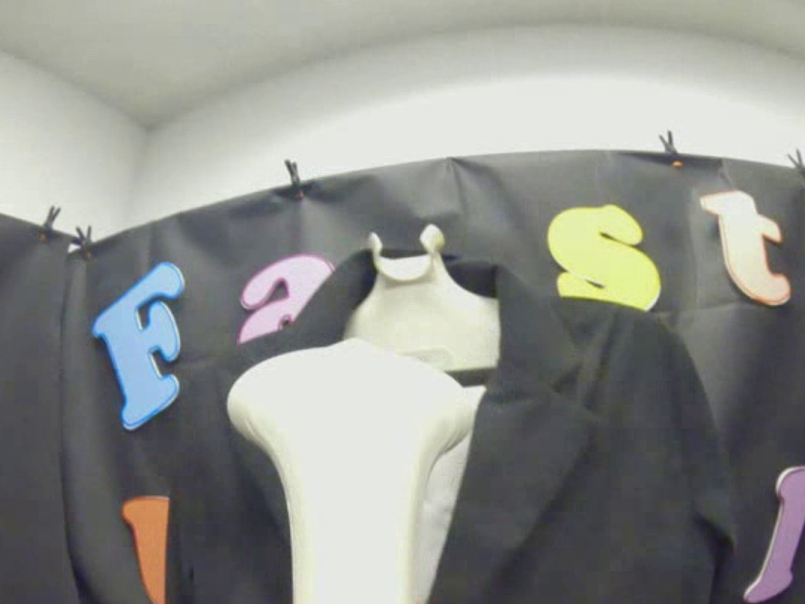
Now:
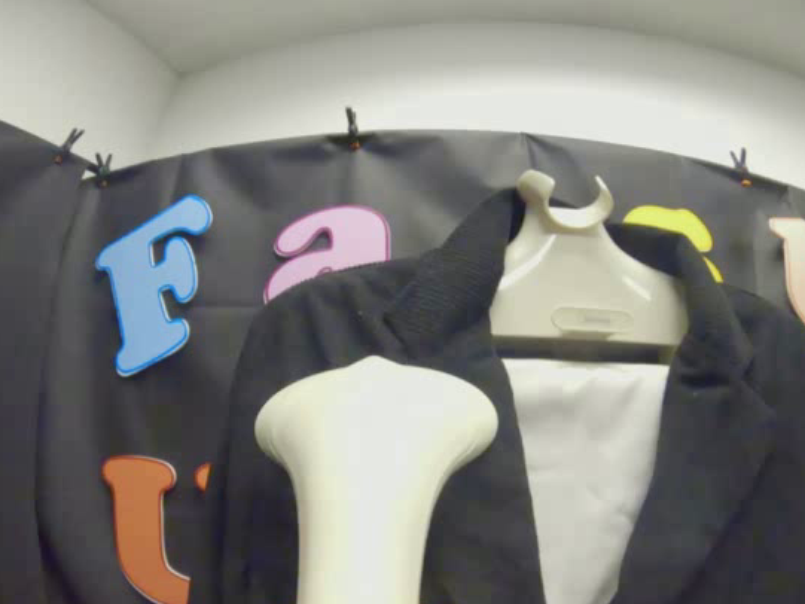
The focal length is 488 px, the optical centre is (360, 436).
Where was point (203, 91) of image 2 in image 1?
[168, 145]
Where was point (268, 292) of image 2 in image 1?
[239, 344]
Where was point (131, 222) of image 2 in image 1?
[117, 291]
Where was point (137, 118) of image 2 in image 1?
[112, 183]
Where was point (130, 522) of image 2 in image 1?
[151, 555]
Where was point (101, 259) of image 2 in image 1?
[97, 327]
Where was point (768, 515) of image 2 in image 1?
[598, 504]
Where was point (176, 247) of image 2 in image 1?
[157, 311]
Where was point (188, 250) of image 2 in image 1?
[168, 313]
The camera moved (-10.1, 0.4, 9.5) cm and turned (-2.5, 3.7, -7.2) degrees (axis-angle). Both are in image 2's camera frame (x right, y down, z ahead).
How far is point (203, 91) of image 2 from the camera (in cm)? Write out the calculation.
Same point in image 1: (168, 145)
Lens distortion: too large to triangulate
Estimated depth ≈ 144.0 cm
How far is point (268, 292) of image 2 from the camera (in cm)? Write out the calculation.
Same point in image 1: (239, 344)
Lens distortion: too large to triangulate
Estimated depth ≈ 76.9 cm
